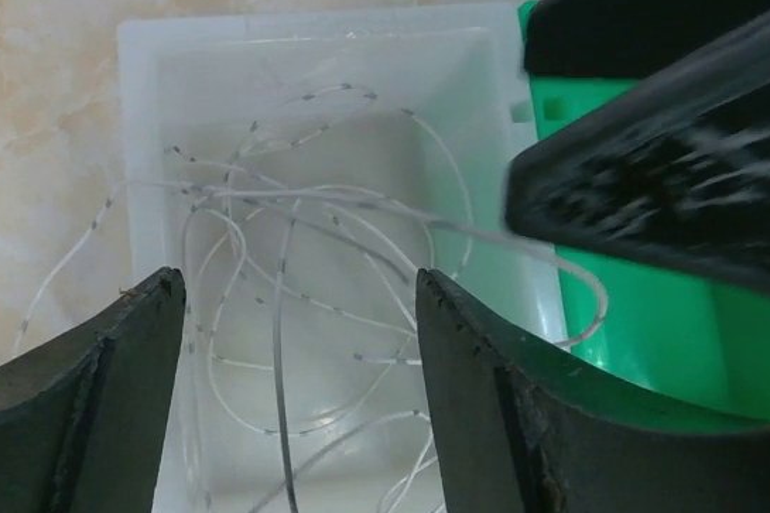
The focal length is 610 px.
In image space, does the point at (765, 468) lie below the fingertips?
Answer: Yes.
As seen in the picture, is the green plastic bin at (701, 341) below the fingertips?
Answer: Yes.
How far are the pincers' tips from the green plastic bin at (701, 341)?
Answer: Roughly 207 millimetres.
